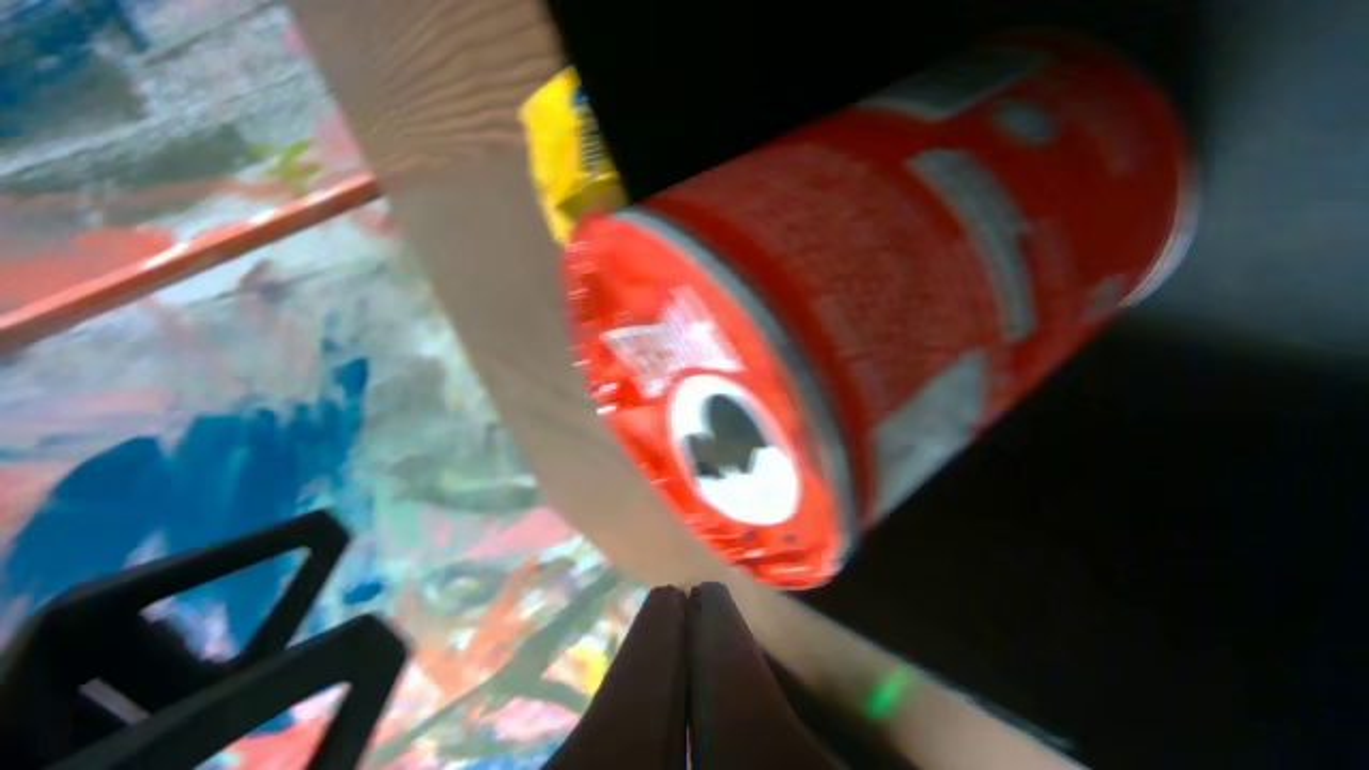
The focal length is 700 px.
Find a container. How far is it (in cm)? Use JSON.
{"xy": [835, 300], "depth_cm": 9.4}
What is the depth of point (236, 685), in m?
0.138
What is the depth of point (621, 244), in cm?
10.5
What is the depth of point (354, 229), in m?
0.953
